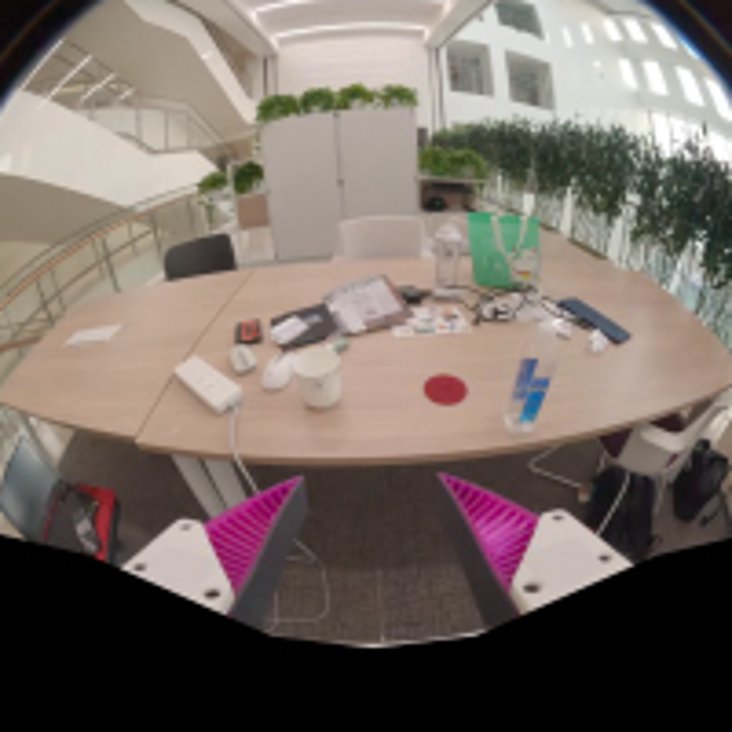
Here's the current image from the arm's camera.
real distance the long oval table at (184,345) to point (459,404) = 2.6 feet
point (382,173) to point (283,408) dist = 9.9 feet
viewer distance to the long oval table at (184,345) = 2.8 feet
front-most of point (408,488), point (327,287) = point (327,287)
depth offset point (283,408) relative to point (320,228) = -8.4 feet
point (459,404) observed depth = 2.0 feet
